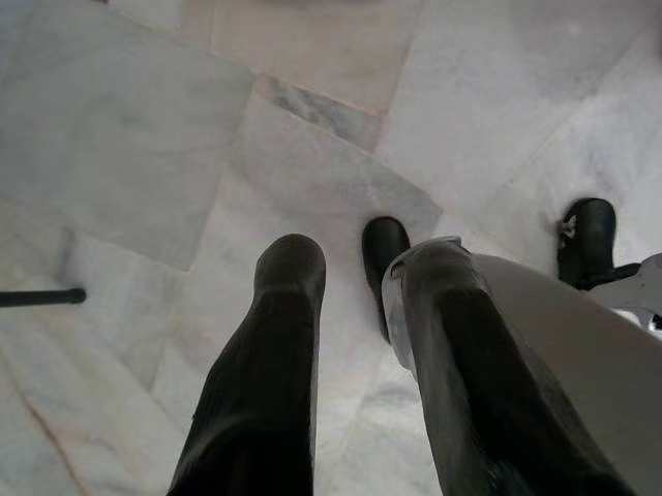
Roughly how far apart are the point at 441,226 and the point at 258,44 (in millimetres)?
370

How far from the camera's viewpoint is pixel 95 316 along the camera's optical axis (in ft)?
2.193

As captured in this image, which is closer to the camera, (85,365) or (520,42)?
(520,42)

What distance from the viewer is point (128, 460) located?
706mm

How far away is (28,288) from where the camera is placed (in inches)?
26.15

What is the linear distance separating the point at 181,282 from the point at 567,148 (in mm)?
603

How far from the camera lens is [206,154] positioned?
62.4 cm

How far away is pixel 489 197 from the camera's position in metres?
0.608

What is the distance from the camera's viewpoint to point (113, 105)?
0.626 m

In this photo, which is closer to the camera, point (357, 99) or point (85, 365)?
point (357, 99)

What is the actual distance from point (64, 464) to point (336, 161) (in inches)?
26.84

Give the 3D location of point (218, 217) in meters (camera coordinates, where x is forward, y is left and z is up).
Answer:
(0.637, 0.176, 0.048)

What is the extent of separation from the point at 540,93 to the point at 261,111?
15.54 inches

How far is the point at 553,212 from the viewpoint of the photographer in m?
0.607

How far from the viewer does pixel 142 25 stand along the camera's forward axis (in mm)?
607

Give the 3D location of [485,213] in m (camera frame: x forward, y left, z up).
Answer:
(0.612, -0.218, 0.052)

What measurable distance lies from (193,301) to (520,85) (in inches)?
22.67

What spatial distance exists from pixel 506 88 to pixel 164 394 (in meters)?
0.699

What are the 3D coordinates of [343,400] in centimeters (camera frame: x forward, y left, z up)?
(66.5, -1.4, -23.9)

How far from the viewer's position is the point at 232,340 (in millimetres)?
67
